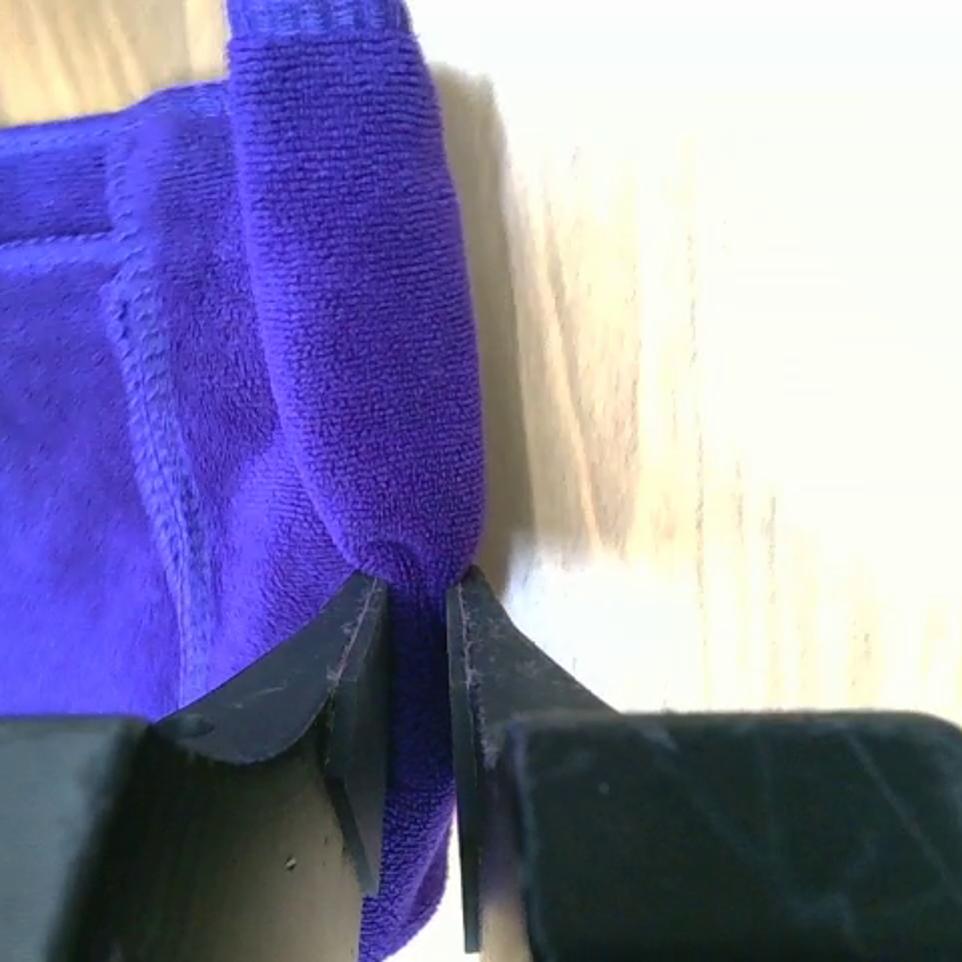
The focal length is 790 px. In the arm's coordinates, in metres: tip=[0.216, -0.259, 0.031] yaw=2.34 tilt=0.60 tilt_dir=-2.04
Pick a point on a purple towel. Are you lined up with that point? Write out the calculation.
Purple towel: at (141, 361)
Where the gripper would land, going straight down: (421, 577)
Offset right in the image ≈ -0.062 m
Offset up in the image ≈ 0.038 m
Image right, in the arm's axes = (cos(yaw), sin(yaw)) = (cos(2.34), sin(2.34)) = (-0.696, 0.718)
Image up, in the arm's axes = (-sin(yaw), cos(yaw)) = (-0.718, -0.696)
Move = offset right × image right + offset up × image up = -0.062 × (-0.696, 0.718) + 0.038 × (-0.718, -0.696) = (0.016, -0.071) m
New position = tip + move = (0.216, -0.259) + (0.016, -0.071) = (0.232, -0.330) m
Length of the move = √(0.016² + (-0.071)²) = 0.073 m
Lined up (within 0.02 m)? 0.073 ≥ 0.02, so no
